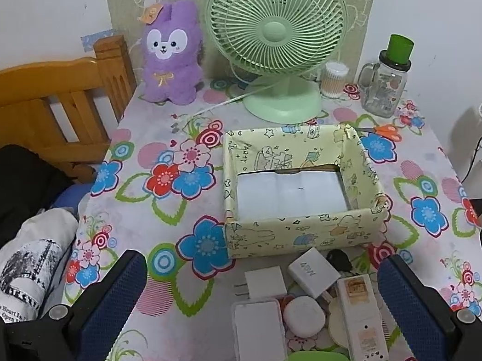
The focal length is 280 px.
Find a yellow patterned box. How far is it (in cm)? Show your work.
Pixel: (290, 147)
Edges: (299, 125), (310, 247)
Span in pixels = √((310 − 299)² + (247 − 125)²) = 122 px
Actual span ≈ 17.3 cm
Depth = focal length × actual span / span in pixels = 280 × 17.3 / 122 = 39.7 cm
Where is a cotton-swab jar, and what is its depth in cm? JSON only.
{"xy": [333, 80], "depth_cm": 59.6}
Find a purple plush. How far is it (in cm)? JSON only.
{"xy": [172, 72], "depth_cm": 53.1}
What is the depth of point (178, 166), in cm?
47.8
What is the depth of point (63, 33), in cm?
50.6
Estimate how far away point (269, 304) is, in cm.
30.7
